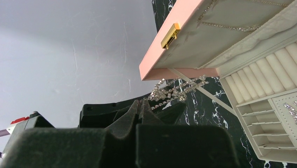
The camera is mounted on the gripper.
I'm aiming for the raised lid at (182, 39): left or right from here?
right
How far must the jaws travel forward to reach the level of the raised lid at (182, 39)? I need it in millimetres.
84 mm
